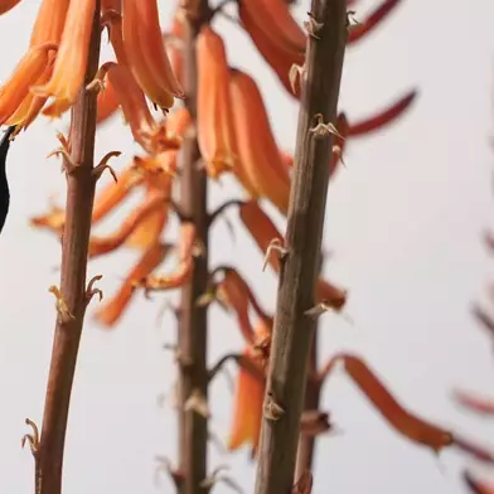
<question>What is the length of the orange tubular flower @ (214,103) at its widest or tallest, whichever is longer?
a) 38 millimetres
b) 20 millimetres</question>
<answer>a)</answer>
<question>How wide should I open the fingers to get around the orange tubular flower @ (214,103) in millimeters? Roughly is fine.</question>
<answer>8 millimetres.</answer>
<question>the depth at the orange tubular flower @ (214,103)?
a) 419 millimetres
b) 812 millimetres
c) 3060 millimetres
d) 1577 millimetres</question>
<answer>a)</answer>
